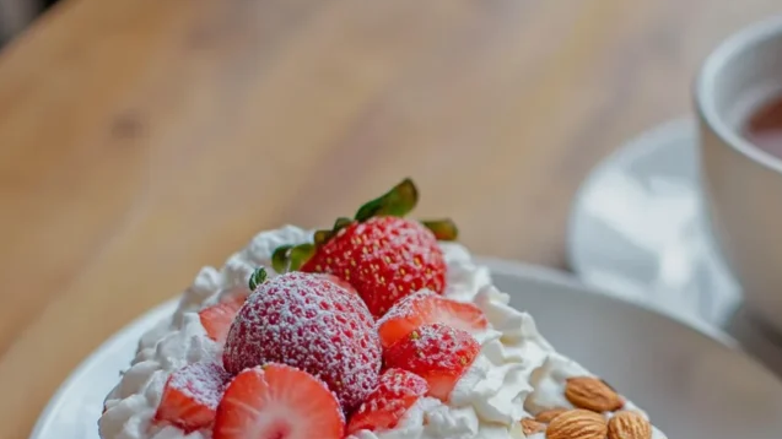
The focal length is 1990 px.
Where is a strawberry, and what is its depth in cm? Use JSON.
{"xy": [308, 334], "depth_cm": 42.3}
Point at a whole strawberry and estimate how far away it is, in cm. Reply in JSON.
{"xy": [377, 250], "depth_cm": 45.8}
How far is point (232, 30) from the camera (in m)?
0.65
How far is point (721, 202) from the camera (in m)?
0.51
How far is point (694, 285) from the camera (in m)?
0.55
